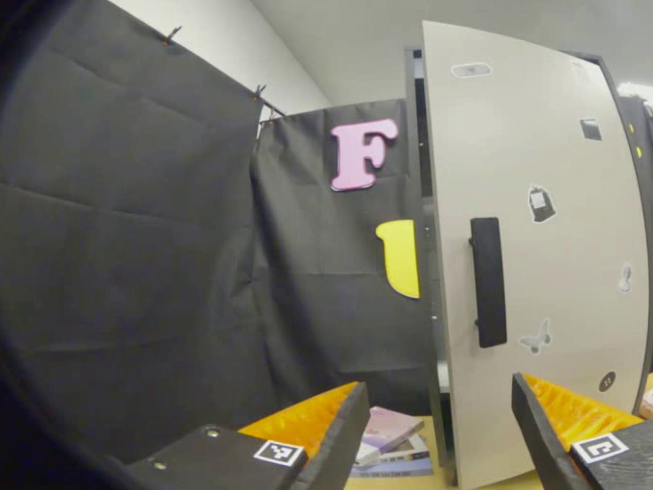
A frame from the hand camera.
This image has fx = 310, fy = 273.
Answer this for the image: the point at 200,393 closer to the camera than the point at 288,305? Yes or no?
=> Yes.
Estimate the camera's range to the point at 276,251.
=> 116.7 cm.
Need depth of the point at 332,165 from the camera.
=> 118.8 cm.
What's the camera's distance to the point at 343,280?
=> 105.3 cm.
the depth at the point at 353,435?
=> 11.1 cm.
What distance separates the point at 343,200 from the camera?
=> 113.7 cm.
So how far is the point at 332,165 from the point at 200,393?
=> 102.8 cm.
